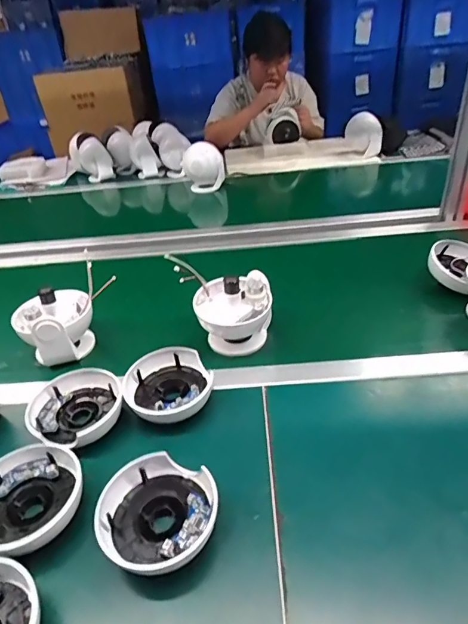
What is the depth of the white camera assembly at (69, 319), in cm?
68.1
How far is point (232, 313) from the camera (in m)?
0.62
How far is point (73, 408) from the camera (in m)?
0.55
